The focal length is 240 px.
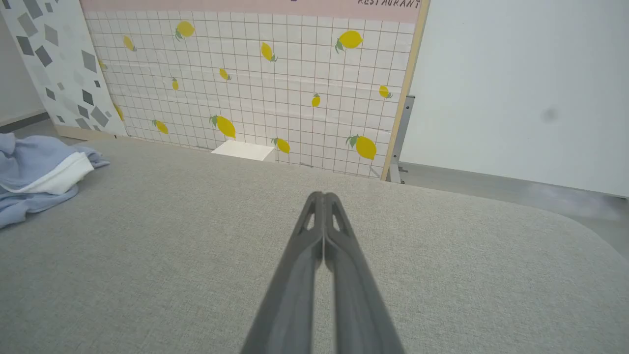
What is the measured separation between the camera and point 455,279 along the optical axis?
0.888 feet

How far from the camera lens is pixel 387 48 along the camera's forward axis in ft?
2.430

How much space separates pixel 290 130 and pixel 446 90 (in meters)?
0.616

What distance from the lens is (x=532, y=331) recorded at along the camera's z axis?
0.229m

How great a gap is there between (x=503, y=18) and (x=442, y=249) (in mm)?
883

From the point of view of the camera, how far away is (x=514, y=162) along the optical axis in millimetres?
999

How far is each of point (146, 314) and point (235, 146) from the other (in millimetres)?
846

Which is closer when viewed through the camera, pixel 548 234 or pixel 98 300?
pixel 98 300

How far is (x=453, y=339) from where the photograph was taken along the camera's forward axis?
21.7 cm

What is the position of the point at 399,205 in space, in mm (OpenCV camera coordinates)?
(131, 47, 383)

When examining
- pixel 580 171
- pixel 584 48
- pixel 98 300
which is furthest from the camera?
pixel 580 171

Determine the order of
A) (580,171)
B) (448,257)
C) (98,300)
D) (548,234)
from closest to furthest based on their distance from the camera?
(98,300) → (448,257) → (548,234) → (580,171)

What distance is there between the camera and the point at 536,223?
1.232 ft

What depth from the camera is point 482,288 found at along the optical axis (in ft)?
0.867

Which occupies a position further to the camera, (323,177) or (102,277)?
(323,177)

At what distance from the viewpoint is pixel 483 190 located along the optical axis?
1.027m

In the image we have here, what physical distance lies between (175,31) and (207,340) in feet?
3.345

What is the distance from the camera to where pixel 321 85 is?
33.09 inches

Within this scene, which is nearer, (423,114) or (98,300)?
(98,300)

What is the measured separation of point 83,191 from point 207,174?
0.180 meters

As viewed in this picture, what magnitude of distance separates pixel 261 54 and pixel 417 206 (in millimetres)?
736

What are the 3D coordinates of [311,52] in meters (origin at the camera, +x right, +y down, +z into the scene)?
(-0.017, -0.405, 0.795)

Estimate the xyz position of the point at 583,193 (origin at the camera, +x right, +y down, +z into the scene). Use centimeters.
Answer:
(114.1, 7.5, 99.6)
